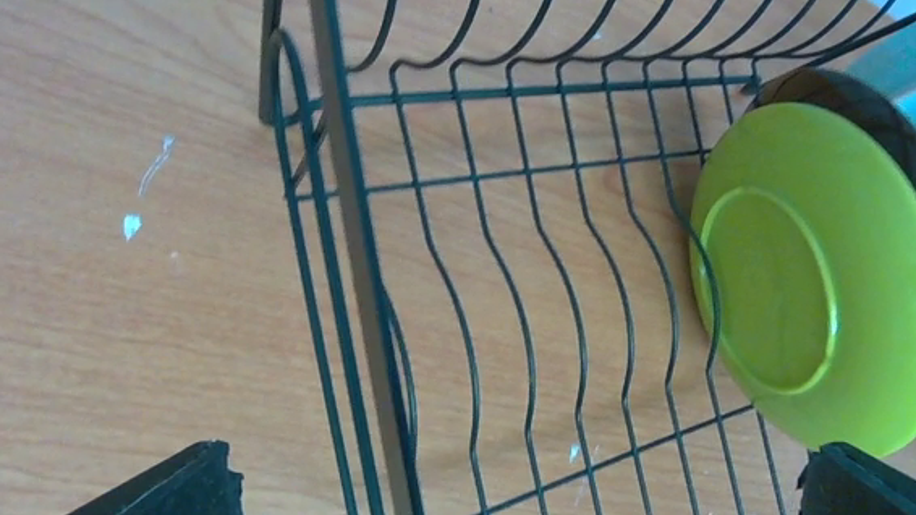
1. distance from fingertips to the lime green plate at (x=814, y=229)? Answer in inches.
7.2
